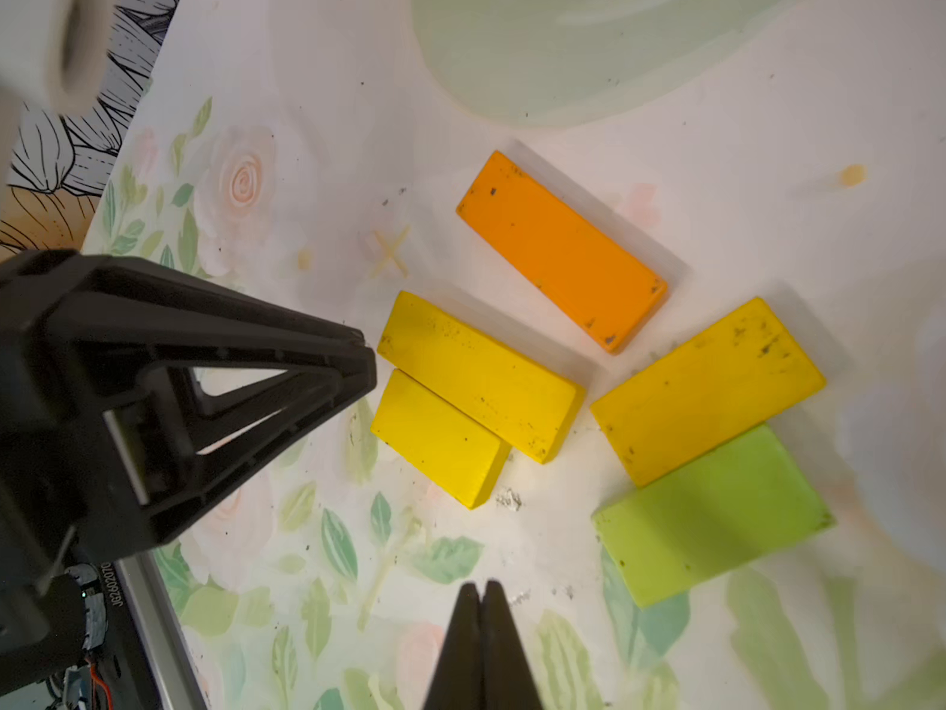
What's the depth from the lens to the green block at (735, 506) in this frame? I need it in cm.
The depth is 12.1 cm.
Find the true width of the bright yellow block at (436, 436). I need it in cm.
I'd say 3.0 cm.
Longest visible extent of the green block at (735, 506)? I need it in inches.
Around 2.4 in long.
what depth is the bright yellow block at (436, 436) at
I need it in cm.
Around 16.8 cm.
